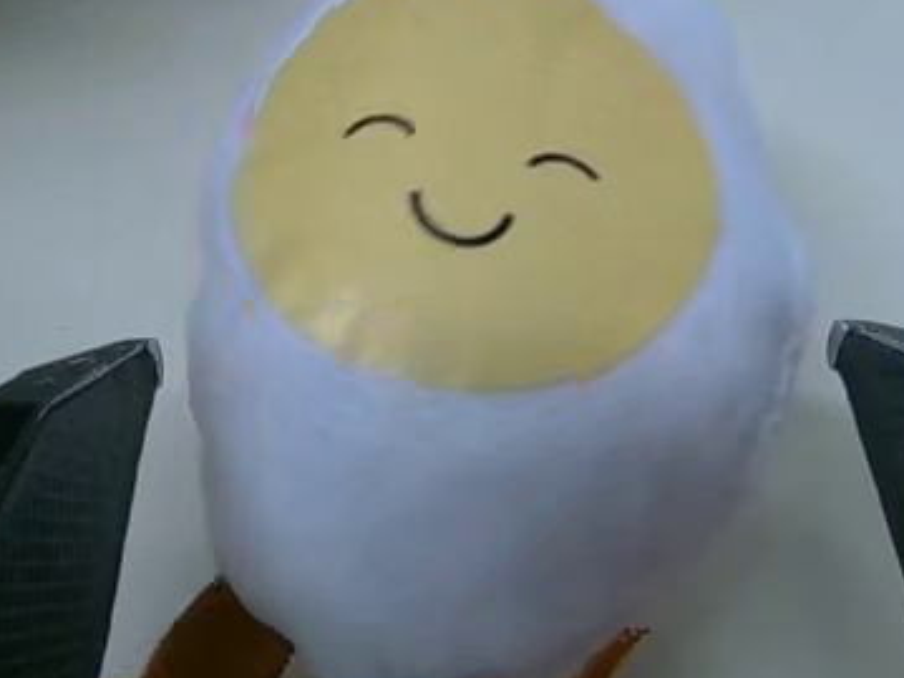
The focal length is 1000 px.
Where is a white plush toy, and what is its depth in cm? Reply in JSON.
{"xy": [502, 308], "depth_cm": 8.6}
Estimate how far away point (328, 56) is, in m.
0.106
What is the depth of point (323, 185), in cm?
9.5
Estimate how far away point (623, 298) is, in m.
0.088
